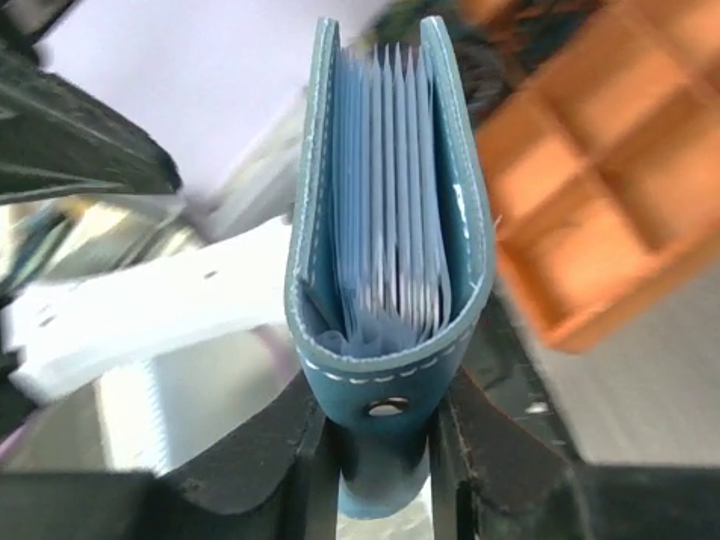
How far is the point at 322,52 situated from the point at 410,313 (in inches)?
2.01

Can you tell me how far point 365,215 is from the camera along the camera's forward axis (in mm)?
99

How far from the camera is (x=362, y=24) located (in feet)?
2.317

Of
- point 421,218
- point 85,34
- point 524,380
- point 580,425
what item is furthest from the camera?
point 85,34

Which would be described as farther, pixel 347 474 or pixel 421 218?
pixel 347 474

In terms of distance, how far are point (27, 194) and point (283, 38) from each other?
1.874ft

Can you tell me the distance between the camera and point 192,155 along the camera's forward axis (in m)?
0.776

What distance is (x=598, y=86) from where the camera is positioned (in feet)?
1.590

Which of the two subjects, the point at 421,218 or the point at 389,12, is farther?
the point at 389,12

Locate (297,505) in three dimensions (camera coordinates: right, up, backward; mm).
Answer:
(-8, -30, -82)

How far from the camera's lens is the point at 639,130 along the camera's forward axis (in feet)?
1.377

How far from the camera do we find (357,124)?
10.9 centimetres

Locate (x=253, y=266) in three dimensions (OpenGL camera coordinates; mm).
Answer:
(-69, 2, -435)

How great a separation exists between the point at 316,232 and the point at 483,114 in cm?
42.3

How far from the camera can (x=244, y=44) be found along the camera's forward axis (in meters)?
0.681

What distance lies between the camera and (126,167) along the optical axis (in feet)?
0.480

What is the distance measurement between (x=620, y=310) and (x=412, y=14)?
0.306 meters

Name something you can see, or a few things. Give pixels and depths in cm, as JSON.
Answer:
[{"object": "holder", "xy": [451, 217], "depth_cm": 10.1}]
